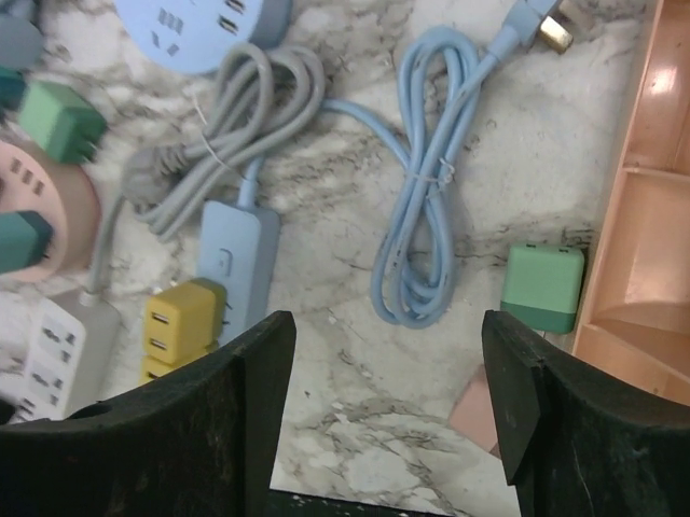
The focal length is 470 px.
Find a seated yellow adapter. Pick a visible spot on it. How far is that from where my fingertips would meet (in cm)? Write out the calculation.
Where the fingertips would meet: at (389, 319), depth ≈ 14.9 cm
Seated yellow adapter: at (183, 312), depth ≈ 27.5 cm
Ahead = object depth − fingertip depth = 27.5 − 14.9 = 12.6 cm
Right of the fingertips ≈ -12.7 cm
Down from the fingertips ≈ 1.2 cm
Straight-line distance = √(ahead² + right² + down²) = √(12.6² + (-12.7)² + 1.2²) = 17.9 cm
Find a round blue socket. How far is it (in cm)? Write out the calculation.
Pixel: (187, 32)
Edge pixels: (132, 37), (283, 37)
Size in pixels = 283 − 132 = 151 px
Real size ≈ 9.5 cm
Depth = focal length × real size ÷ size in pixels = 470 × 9.5 ÷ 151 = 29.6 cm
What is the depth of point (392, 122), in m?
0.283
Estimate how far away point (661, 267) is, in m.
0.237
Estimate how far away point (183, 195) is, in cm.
29.7
